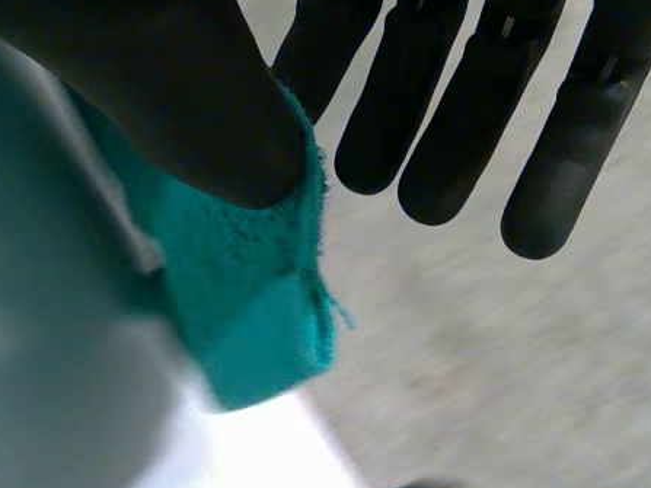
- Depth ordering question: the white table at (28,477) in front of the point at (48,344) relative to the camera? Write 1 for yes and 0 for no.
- 1
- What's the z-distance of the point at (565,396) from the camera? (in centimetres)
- The camera sees the point at (565,396) at a depth of 52.2 centimetres.
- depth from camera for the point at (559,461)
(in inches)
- The z-distance from the camera to the point at (559,461) is 20.7 inches.
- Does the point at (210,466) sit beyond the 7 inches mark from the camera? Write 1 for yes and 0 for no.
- 1
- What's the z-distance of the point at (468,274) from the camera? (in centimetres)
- The distance from the camera to the point at (468,274) is 53.8 centimetres.
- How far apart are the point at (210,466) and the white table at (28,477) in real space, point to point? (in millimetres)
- The distance of the point at (210,466) from the white table at (28,477) is about 136 millimetres.
